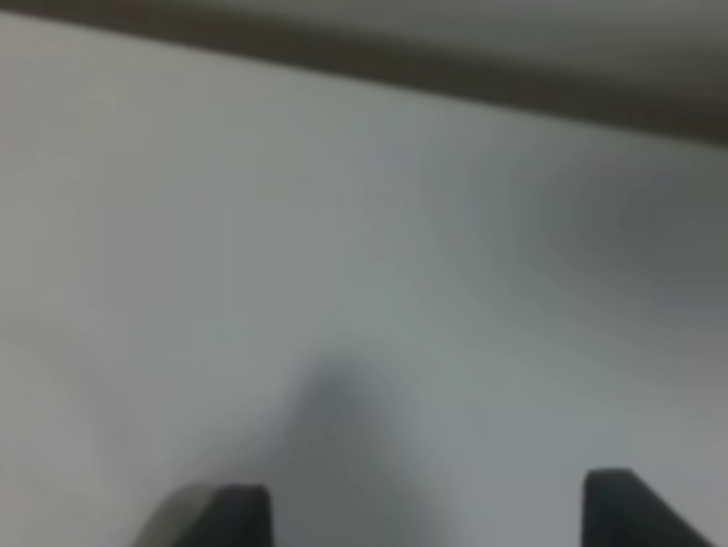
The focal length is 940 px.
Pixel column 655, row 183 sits 25.7 centimeters from the camera.
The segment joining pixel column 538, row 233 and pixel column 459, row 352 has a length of 3.9 centimeters.
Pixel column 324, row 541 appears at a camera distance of 24.7 centimeters.
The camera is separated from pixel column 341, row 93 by 27.3 centimeters.
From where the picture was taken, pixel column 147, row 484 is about 25.5 centimeters away.
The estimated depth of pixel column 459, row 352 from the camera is 25.3 centimeters.
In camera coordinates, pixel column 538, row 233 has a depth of 25.8 centimeters.
